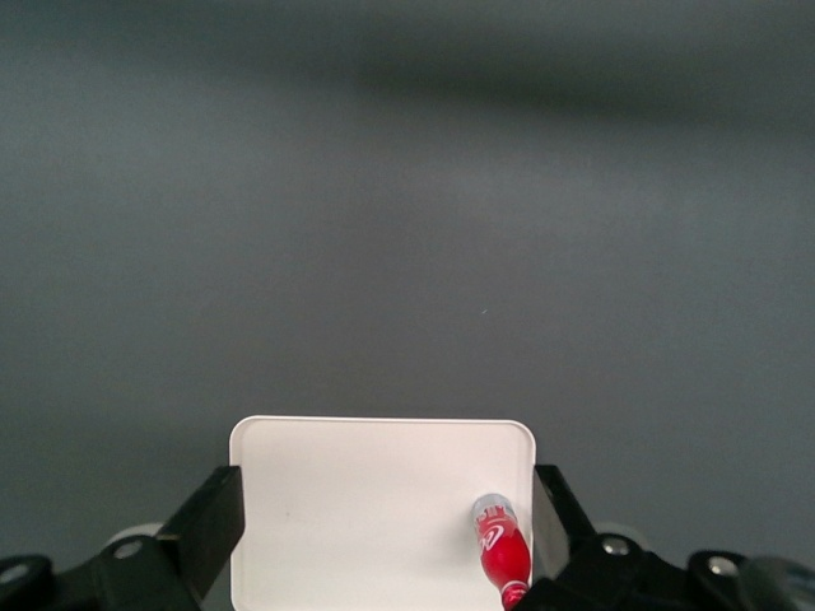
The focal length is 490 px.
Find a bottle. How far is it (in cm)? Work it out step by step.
Position in the image: (504, 553)
Edges: (482, 558), (523, 542)
Size in pixels = √((523 - 482)² + (558 - 542)²) = 44 px
True size ≈ 4.5 cm
Depth = focal length × true size / size in pixels = 490 × 4.5 / 44 = 50.1 cm
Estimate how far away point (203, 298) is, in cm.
60.4
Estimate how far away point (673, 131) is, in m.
0.600
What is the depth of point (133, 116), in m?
0.595
